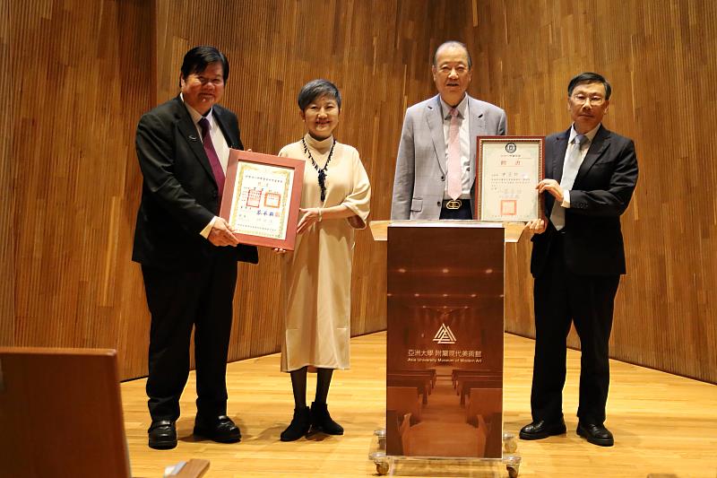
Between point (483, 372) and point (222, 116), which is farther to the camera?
point (222, 116)

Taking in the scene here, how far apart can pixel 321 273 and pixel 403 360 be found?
637 millimetres

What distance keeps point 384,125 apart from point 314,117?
2705 millimetres

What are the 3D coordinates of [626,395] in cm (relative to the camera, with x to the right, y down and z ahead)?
(140, 81, 388)

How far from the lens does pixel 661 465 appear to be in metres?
2.70

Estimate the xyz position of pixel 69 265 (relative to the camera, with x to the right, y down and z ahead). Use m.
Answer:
(-1.42, 0.13, 3.65)

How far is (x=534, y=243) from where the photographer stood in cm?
314

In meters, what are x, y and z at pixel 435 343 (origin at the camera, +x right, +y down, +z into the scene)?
(0.26, 0.35, 2.50)

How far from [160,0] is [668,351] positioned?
3522mm

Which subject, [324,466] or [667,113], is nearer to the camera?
[324,466]

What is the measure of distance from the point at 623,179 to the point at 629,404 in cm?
131

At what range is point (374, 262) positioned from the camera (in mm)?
5738

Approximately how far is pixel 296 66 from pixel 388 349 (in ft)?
9.41

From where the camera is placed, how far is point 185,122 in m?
2.91

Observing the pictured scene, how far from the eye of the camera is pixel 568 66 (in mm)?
5137

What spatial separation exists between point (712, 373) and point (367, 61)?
3.12m

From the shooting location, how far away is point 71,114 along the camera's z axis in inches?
143

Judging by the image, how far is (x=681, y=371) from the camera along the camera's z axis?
14.3ft

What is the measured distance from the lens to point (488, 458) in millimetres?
2475

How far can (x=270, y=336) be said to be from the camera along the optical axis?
4.88m

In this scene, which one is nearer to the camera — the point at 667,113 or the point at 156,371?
the point at 156,371

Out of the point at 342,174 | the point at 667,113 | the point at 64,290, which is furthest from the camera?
the point at 667,113

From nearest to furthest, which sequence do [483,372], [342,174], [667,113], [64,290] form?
[483,372], [342,174], [64,290], [667,113]
